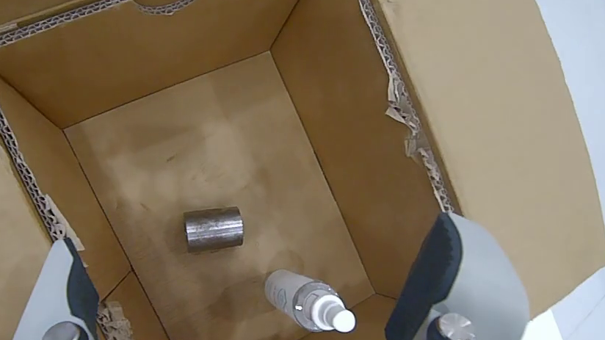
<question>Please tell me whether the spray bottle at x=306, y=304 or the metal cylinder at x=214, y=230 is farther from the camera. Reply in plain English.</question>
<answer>Checking the spray bottle at x=306, y=304 against the metal cylinder at x=214, y=230, the farther from the camera turns out to be the metal cylinder.</answer>
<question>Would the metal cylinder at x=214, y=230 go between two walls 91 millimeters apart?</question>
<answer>yes</answer>
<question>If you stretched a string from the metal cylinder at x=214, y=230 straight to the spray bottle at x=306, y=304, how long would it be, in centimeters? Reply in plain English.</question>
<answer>The Euclidean distance from the metal cylinder at x=214, y=230 to the spray bottle at x=306, y=304 measures 10.7 centimeters.</answer>
